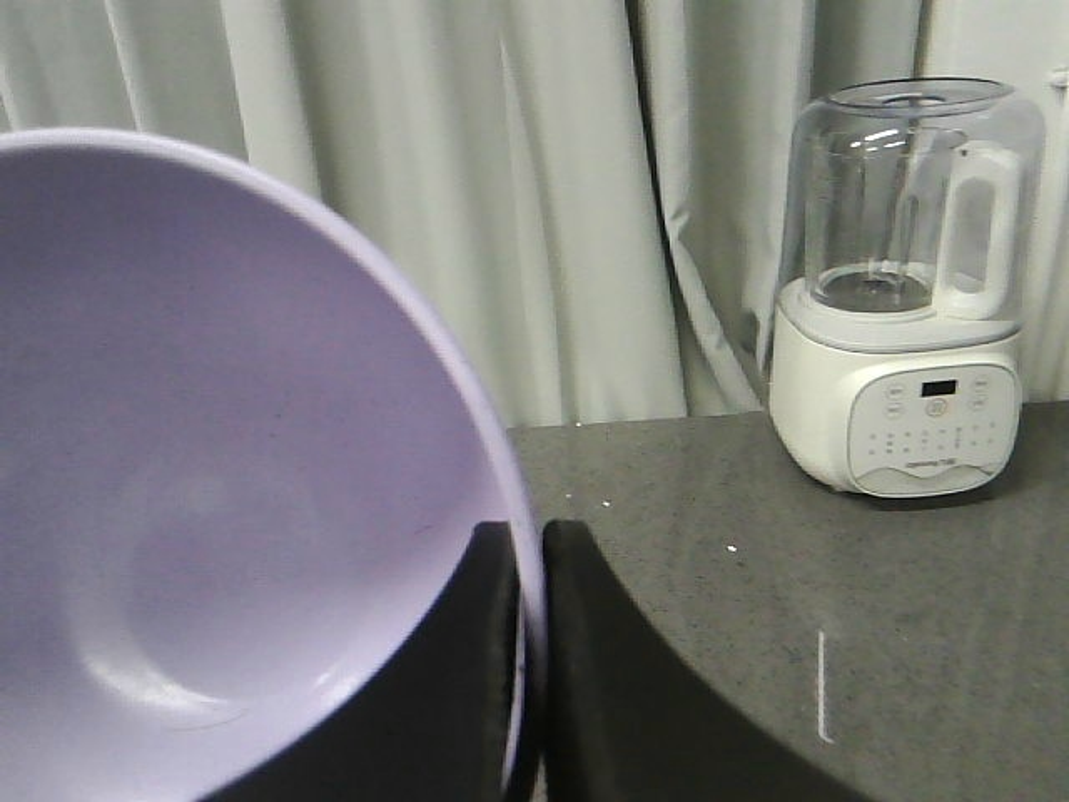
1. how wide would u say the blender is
approx. 23.7 cm
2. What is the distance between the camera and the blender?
approx. 71.5 cm
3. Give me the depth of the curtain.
approx. 87.7 cm
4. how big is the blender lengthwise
approx. 39.8 cm
